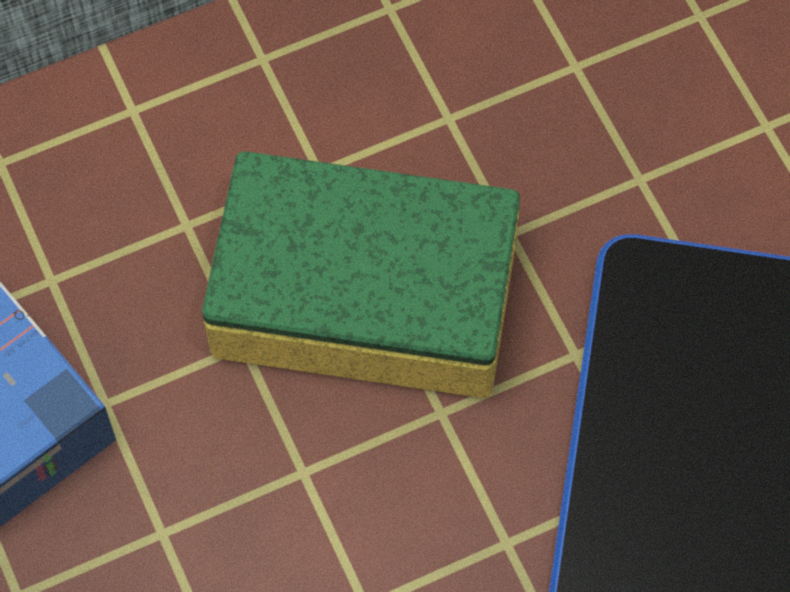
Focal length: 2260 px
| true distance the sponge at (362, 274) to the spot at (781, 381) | 12.8 centimetres |
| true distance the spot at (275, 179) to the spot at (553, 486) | 12.2 centimetres |
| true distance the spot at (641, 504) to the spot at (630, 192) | 10.6 centimetres |
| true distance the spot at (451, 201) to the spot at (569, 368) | 6.2 centimetres |
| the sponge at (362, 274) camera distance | 65.7 centimetres |
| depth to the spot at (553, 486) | 66.3 centimetres |
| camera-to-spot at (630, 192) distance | 70.4 centimetres |
